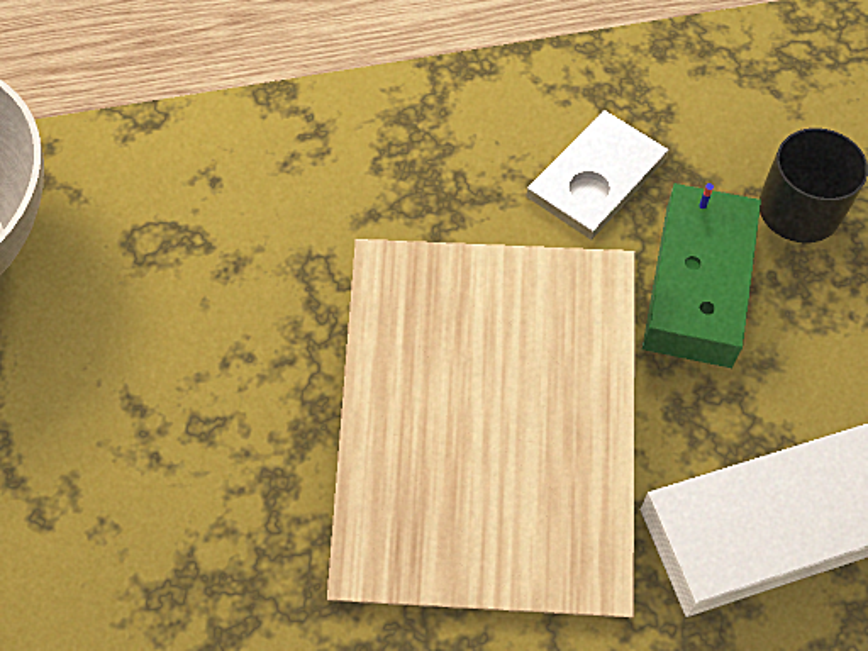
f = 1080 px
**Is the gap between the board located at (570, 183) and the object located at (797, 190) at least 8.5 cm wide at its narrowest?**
No

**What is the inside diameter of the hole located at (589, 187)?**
Approx. 2.4 cm

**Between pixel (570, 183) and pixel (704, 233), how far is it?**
Approx. 8.7 cm

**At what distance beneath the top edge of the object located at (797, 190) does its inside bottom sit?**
Approx. 3.5 cm

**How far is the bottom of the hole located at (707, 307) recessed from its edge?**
Approx. 0.6 cm

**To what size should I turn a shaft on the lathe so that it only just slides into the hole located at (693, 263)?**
Approx. 0.9 cm

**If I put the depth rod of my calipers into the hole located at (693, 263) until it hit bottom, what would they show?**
Approx. 0.4 cm

